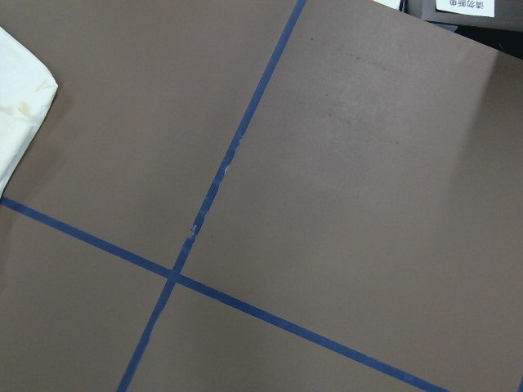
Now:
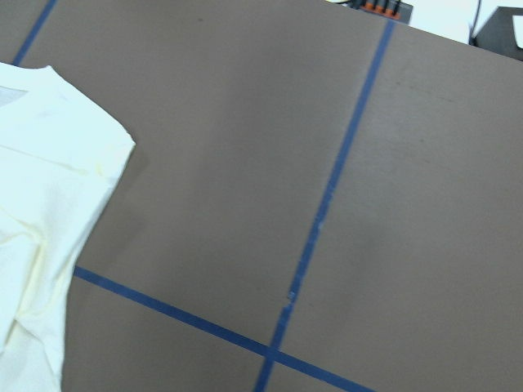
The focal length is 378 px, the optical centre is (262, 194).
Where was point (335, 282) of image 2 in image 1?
[235, 219]
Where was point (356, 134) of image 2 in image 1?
[267, 85]
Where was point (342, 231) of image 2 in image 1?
[245, 174]
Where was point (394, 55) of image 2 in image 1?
[310, 11]
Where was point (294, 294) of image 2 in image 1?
[197, 227]
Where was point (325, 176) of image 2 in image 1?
[235, 124]
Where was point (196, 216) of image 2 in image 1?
[114, 154]
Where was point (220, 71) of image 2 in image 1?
[144, 18]
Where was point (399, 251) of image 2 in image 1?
[294, 194]
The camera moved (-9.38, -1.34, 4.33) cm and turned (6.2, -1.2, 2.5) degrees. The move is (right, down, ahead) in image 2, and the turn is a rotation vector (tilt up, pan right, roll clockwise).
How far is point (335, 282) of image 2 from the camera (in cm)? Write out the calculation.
In image 1: (235, 219)
Lens distortion: small
Corrected for the turn = (235, 219) rotated by (-6.2, 1.2, -2.5) degrees = (245, 261)
Shift in x = 245 - 335 = -90 px
Pixels from centre = 245 - 262 = -17 px
Depth = (focal length * move right - pixels from centre * move ahead) / shift = (378 * (-9.38) - (-17) * 4.33) / (-90) = (-3545.64 - (-73.61)) / (-90) = -3472.03 / (-90) = 38.6 cm
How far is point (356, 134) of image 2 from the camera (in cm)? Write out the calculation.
In image 1: (267, 85)
Lens distortion: small
Corrected for the turn = (267, 85) rotated by (-6.2, 1.2, -2.5) degrees = (271, 128)
Shift in x = 271 - 356 = -85 px
Pixels from centre = 271 - 262 = 9 px
Depth = (focal length * move right - pixels from centre * move ahead) / shift = (378 * (-9.38) - 9 * 4.33) / (-85) = (-3545.64 - 38.97) / (-85) = -3584.61 / (-85) = 42.2 cm
